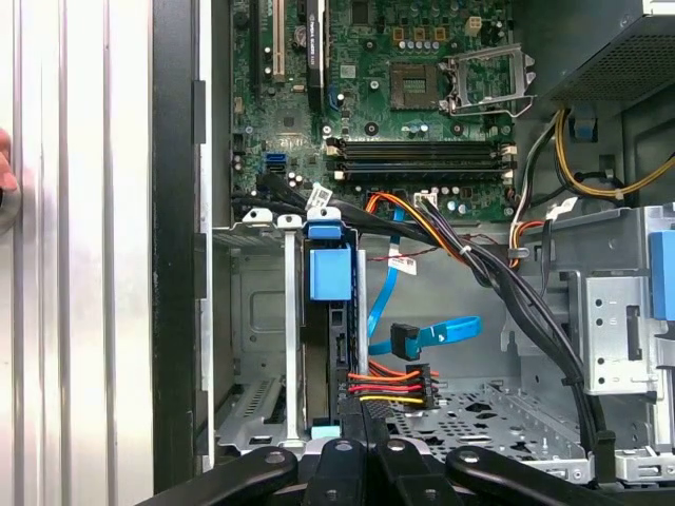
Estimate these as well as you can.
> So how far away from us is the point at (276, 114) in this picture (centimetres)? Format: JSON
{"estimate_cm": 35.9}
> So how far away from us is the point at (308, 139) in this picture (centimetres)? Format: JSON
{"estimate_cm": 36.0}
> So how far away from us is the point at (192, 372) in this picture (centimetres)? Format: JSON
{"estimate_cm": 19.7}
